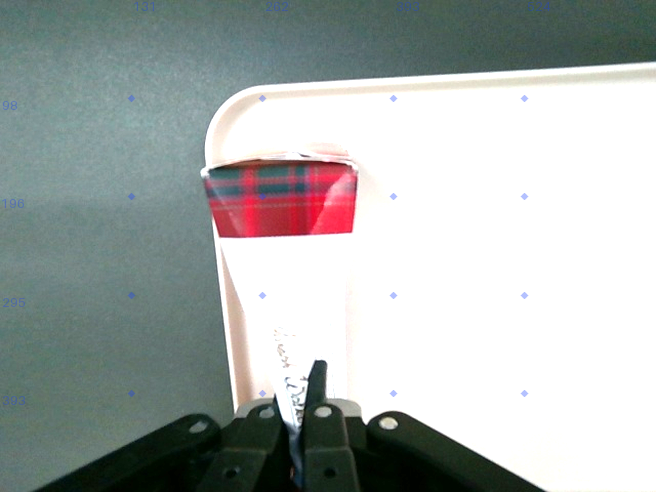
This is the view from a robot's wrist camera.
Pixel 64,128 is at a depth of 22.5 cm.
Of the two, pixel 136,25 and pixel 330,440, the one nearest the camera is pixel 330,440.
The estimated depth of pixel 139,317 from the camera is 24.5 cm.
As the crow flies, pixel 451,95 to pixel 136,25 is 17.4 cm.
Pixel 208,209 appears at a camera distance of 23.2 cm.
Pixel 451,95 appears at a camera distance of 21.5 cm.
